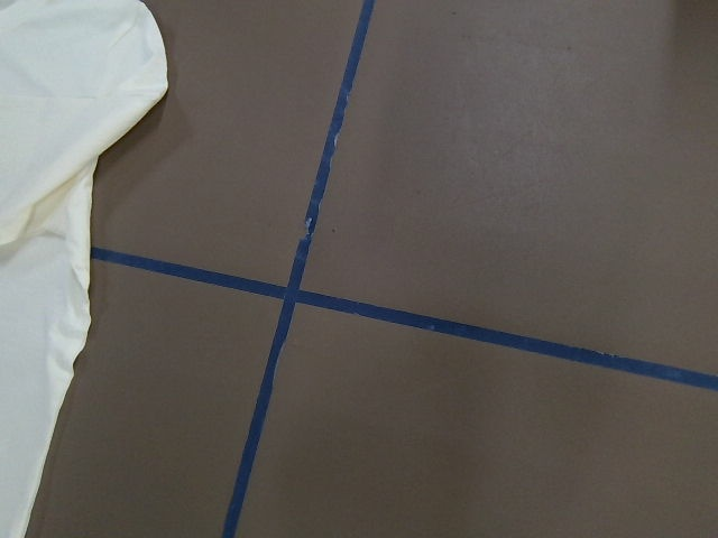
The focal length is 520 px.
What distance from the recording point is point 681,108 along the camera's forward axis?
0.398m

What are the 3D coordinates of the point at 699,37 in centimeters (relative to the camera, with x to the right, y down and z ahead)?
(26.8, -18.2, 40.8)

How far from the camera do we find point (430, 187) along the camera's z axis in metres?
0.412

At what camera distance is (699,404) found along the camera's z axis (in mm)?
353

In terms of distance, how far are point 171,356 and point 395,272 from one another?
0.190m

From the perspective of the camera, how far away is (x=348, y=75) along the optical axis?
17.46 inches

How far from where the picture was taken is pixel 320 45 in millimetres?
454

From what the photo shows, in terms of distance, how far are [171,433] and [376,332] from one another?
0.176m

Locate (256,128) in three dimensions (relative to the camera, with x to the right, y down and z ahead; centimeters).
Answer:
(-8.9, -11.9, 44.5)

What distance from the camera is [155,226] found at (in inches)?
17.30

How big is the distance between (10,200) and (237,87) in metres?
0.222

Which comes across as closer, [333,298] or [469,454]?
[469,454]

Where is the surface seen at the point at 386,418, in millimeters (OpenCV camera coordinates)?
(19, 111, 379)

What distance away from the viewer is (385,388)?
0.384 meters

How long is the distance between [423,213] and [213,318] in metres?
0.186

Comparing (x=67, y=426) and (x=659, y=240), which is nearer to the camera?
(x=659, y=240)

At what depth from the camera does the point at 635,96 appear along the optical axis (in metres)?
0.405

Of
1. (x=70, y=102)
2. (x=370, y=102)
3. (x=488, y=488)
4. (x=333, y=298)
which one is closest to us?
(x=488, y=488)

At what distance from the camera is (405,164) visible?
1.375ft

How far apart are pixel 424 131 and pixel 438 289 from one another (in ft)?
0.430

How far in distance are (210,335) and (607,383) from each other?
0.975 ft

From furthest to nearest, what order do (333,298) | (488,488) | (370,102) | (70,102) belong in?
(70,102)
(370,102)
(333,298)
(488,488)

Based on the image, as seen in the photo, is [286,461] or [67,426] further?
[67,426]
